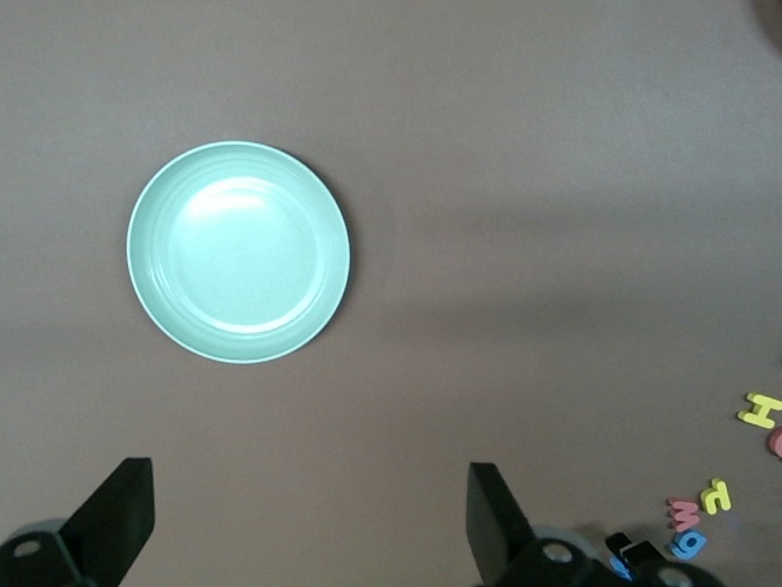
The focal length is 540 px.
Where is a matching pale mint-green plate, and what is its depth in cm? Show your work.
Position in the image: (238, 247)
Edge pixels: (127, 252), (349, 252)
Size in the image = 349 - 127 = 222 px
Physical size: about 19.8 cm
Depth = focal length * physical size / size in the image = 540 * 19.8 / 222 = 48.2 cm
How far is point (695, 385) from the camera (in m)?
0.520
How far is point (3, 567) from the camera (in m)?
0.099
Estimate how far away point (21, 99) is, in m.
0.474
